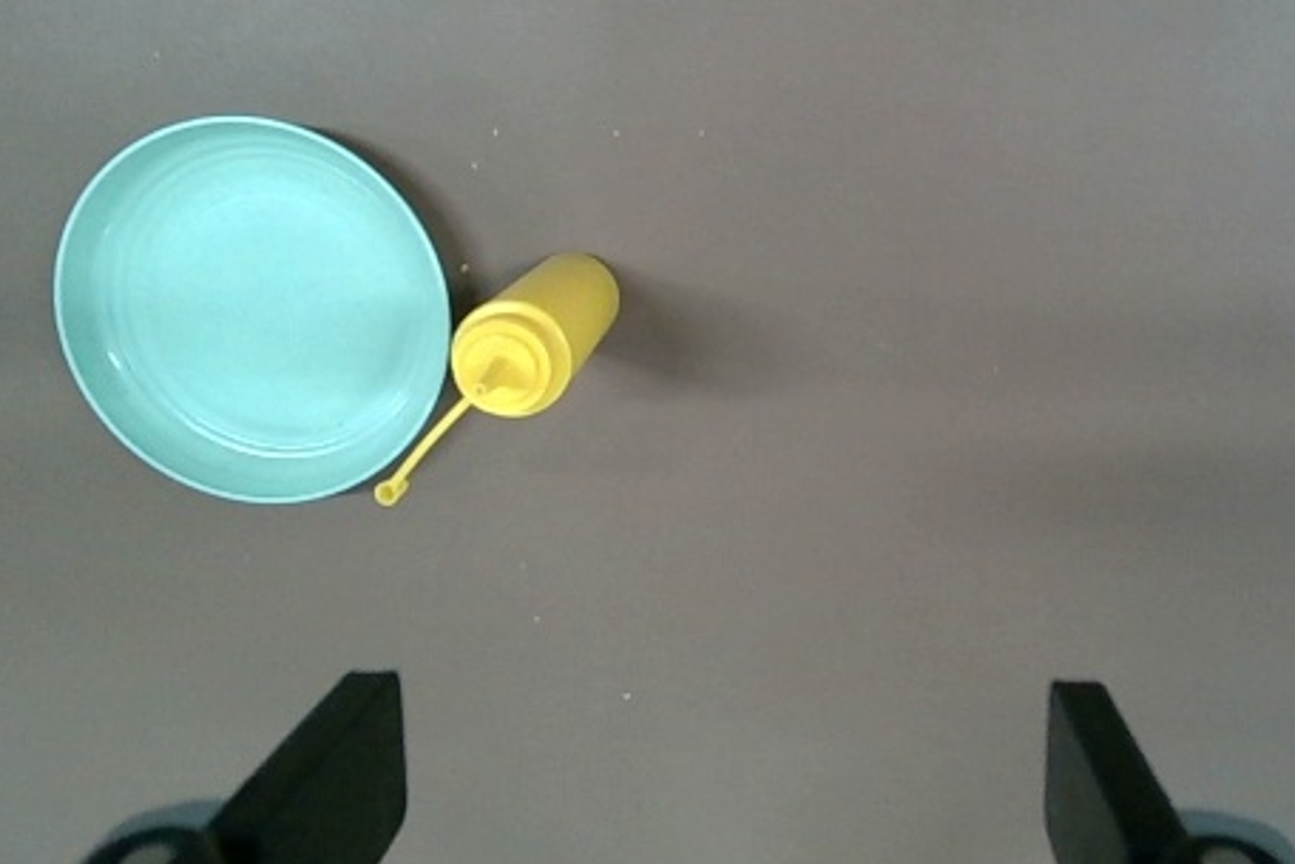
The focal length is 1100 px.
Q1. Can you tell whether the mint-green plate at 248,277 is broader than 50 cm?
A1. No

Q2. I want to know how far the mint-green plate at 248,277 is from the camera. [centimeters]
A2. About 56.4 cm

